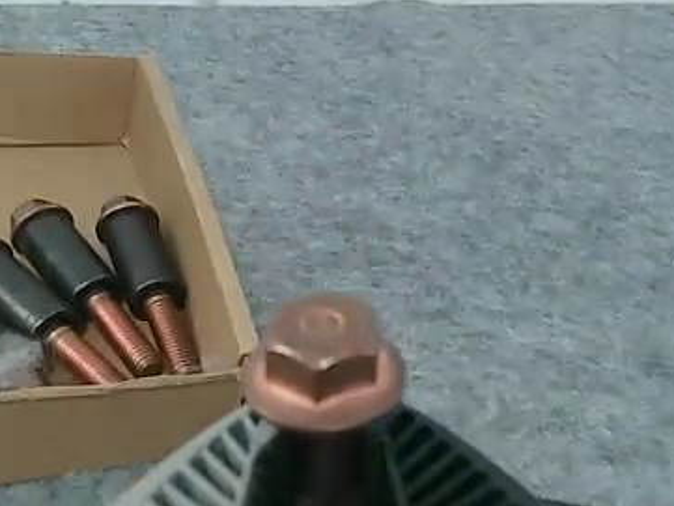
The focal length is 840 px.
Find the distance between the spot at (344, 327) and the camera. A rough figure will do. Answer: 0.11 metres
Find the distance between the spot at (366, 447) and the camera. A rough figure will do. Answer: 0.12 metres
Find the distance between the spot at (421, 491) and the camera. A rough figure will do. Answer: 0.10 metres
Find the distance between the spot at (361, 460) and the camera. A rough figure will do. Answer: 0.12 metres
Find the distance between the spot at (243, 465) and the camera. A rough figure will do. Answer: 0.11 metres
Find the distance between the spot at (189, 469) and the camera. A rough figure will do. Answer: 0.11 metres
